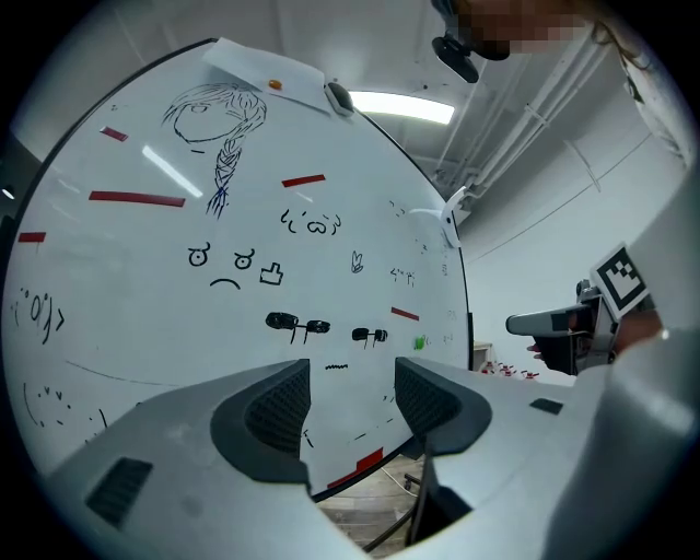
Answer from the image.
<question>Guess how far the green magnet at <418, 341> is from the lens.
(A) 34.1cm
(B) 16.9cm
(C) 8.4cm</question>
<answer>A</answer>
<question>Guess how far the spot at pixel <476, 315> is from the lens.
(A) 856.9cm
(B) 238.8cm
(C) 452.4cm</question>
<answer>B</answer>
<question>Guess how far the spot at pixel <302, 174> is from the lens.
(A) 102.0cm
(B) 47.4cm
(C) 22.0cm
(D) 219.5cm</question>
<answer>C</answer>
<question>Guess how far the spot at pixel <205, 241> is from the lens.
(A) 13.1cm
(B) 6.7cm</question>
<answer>A</answer>
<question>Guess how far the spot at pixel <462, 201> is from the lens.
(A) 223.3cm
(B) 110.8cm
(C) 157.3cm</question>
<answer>A</answer>
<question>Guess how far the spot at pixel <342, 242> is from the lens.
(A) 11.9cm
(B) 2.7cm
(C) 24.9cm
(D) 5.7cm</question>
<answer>C</answer>
